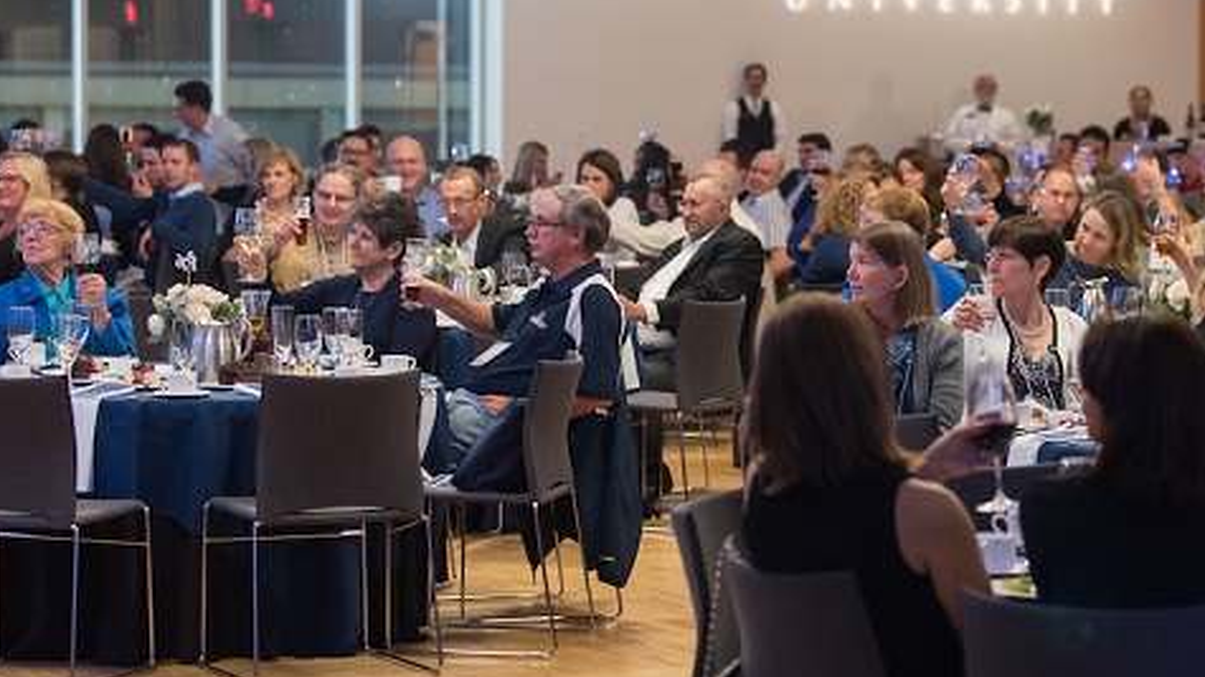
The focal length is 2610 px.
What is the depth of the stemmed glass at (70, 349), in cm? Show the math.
Edge pixels: (73, 313), (70, 377)
Physical span ~ 18.6 cm
Span in the image = sqrt((73 - 70)**2 + (377 - 313)**2) = 64 px
Distance = focal length * physical span / span in the image = 2610 * 18.6 / 64 = 758.5 cm
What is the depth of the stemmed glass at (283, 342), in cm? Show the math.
Edge pixels: (283, 304), (280, 371)
Physical span ~ 19.5 cm
Span in the image = sqrt((283 - 280)**2 + (371 - 304)**2) = 67 px
Distance = focal length * physical span / span in the image = 2610 * 19.5 / 67 = 759.6 cm
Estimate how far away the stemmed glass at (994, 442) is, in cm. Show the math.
Edge pixels: (987, 360), (1002, 513)
Physical span ~ 28.5 cm
Span in the image = sqrt((1002 - 987)**2 + (513 - 360)**2) = 154 px
Distance = focal length * physical span / span in the image = 2610 * 28.5 / 154 = 483.0 cm
